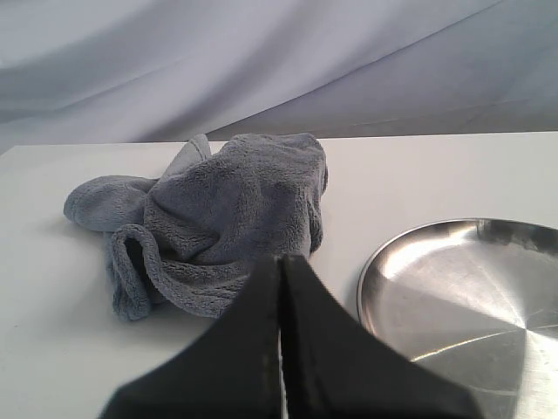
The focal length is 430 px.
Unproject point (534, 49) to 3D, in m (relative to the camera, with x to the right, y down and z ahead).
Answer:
(0.619, -0.338, 1.043)

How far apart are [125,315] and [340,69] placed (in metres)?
0.867

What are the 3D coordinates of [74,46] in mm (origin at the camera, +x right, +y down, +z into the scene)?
(-487, -344, 1040)

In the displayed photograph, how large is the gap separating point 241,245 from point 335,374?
309mm

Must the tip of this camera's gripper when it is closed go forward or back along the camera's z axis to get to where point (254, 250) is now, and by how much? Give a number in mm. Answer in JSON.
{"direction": "forward", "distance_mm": 245}

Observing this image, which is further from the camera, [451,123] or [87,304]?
[451,123]

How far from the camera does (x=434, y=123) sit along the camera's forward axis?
1147 mm

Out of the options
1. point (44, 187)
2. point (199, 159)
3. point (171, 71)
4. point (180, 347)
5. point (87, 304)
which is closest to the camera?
point (180, 347)

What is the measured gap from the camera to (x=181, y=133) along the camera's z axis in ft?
3.811

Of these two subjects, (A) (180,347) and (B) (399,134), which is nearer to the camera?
(A) (180,347)

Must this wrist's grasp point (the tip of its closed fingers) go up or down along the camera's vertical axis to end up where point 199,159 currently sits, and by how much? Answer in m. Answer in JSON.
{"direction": "up", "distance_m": 0.070}

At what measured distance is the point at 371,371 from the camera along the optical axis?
0.204ft

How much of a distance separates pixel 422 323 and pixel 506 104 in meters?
0.959

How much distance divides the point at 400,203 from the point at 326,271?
149 mm

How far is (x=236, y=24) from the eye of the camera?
3.329 ft

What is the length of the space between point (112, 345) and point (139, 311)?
0.033m

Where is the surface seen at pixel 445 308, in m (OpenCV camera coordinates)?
(0.139, 0.098, 0.358)

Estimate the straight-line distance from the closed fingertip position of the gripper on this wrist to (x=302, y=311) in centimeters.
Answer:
3.5

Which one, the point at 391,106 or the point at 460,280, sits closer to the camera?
the point at 460,280

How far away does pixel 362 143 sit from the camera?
66.8 centimetres

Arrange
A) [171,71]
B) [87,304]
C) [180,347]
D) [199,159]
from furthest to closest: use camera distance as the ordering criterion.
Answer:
1. [171,71]
2. [199,159]
3. [87,304]
4. [180,347]

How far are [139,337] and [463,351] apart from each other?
255 millimetres

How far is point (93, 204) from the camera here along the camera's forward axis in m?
0.480

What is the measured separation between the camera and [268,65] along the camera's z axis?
42.08 inches

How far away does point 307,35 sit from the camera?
3.391 feet

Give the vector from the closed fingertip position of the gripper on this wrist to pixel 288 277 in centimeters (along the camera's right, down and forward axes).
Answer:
(0.1, -1.1, -1.9)

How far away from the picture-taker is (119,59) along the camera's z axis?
3.497ft
